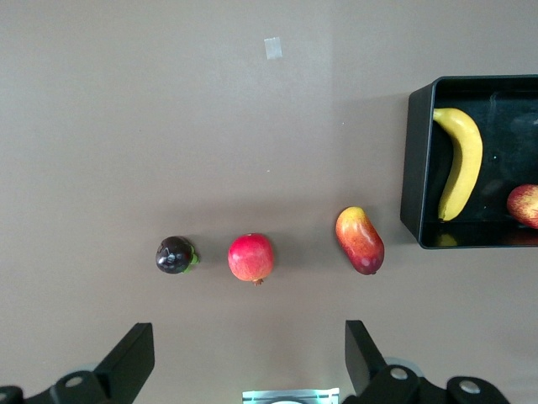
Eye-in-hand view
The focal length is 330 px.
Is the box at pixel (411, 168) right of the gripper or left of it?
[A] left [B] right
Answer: B
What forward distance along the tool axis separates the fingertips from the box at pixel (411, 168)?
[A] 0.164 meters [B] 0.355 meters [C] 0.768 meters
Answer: B
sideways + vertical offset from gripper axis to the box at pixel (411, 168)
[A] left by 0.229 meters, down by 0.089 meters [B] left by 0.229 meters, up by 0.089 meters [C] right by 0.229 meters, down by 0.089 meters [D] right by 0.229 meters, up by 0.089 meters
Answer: D
